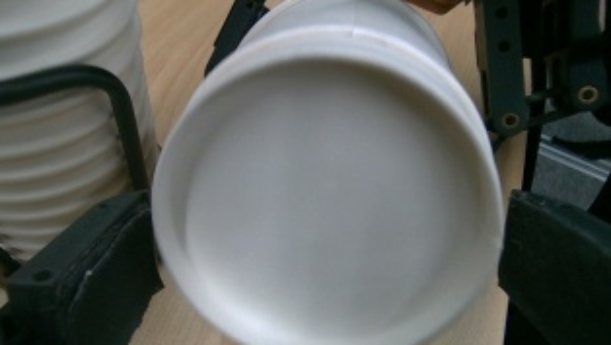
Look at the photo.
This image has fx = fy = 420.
What depth does the camera see pixel [251, 268] at?
Answer:
82 mm
Can you tell how far pixel [232, 112] is from the camera?
Answer:
70 mm
What depth does the camera see pixel [573, 67] at?
Answer:
130 mm
I'm trying to figure out how much farther back pixel [499, 330] is than pixel [565, 30]. Any idea?
Answer:
96 mm
What's the distance to pixel [588, 285] from the camera position?
Answer:
70 mm
Tell me how far into the scene pixel [349, 92] sits, measured from the camera.
Answer:
68 mm
